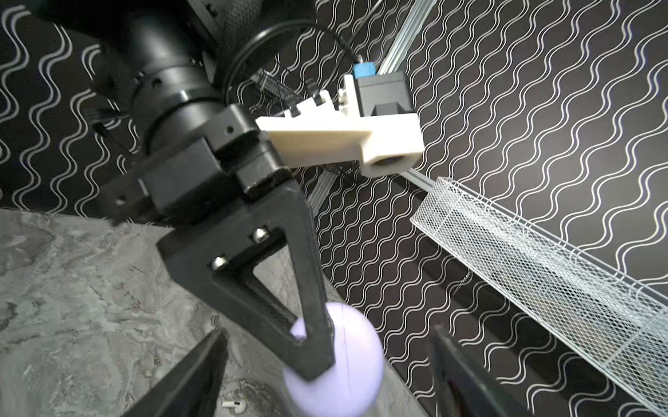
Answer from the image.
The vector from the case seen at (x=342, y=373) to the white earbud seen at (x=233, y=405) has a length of 333mm.
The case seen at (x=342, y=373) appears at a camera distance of 112mm.
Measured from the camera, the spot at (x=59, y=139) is 427mm away.
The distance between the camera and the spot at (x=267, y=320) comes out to 109mm.
